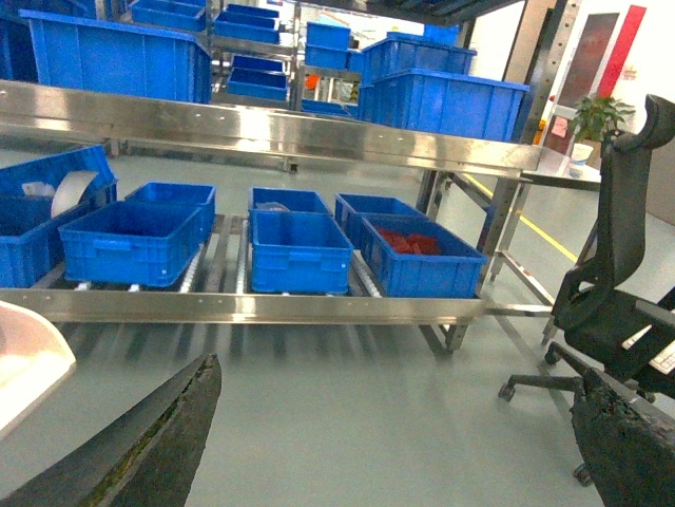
How much distance separates the camera from the shelf at (244, 306)?
1: 2.22 meters
2: 1.35 meters
2
At what distance from the camera does point (262, 217) appear?
1: 6.56 meters
2: 4.19 meters
3: 1.71 meters
4: 2.68 meters
3
What's the distance from my viewpoint to point (436, 353)?
1: 2.87 meters
2: 1.09 meters
3: 1.77 meters
3
Depth comparison between point (430, 305) and point (528, 131): which is farther?
1: point (528, 131)
2: point (430, 305)
2
I'd like to know the distance between the shelf at (244, 306) and point (457, 59).
1: 1.82 meters
2: 1.17 meters
3: 2.82 meters
2
I need to know: is point (439, 281) over 2.7 meters from the camera?
1: Yes
2: No
2
Tell me the distance between the camera and point (457, 59).
1: 1.55 meters
2: 0.84 meters
1
Next, the distance between point (430, 305) and point (528, 131).
1: 0.64 meters
2: 0.95 meters
1
